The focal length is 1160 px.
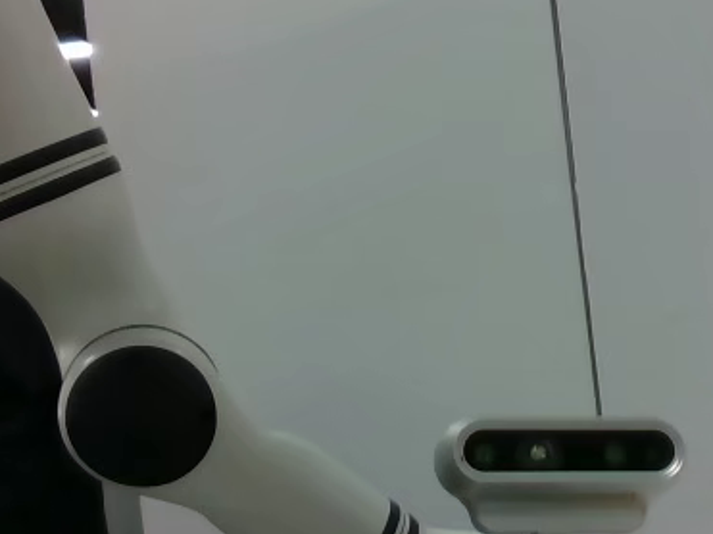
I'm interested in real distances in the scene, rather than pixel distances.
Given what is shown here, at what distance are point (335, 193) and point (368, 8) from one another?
5.81 inches

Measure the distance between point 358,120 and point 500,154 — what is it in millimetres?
117

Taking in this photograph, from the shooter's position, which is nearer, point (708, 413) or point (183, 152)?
point (708, 413)

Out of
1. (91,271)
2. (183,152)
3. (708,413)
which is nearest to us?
(91,271)

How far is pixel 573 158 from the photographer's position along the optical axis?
2.921 feet

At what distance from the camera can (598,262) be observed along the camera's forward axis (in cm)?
87.6

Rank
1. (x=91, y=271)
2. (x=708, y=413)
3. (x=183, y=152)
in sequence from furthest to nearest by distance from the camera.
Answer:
(x=183, y=152)
(x=708, y=413)
(x=91, y=271)

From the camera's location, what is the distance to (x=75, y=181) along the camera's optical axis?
1.694ft

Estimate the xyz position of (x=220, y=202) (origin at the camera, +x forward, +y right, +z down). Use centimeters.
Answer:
(94.7, -10.8, -5.1)

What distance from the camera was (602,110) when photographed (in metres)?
0.889

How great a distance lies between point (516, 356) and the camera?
2.900ft

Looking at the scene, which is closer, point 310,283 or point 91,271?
point 91,271

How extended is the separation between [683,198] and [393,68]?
9.78 inches

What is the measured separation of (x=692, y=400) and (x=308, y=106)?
1.239ft

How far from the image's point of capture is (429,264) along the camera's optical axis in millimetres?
907

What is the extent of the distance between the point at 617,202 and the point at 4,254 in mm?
504

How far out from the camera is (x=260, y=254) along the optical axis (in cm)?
93.5

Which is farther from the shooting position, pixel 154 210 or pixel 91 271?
pixel 154 210

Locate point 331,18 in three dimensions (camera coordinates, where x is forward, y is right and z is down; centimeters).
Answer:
(94.3, -1.9, -19.6)

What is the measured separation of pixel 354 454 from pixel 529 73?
0.325 m

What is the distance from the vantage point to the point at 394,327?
2.974ft

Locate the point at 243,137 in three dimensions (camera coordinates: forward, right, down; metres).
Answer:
(0.950, -0.090, -0.103)

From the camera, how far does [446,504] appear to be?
0.885 meters
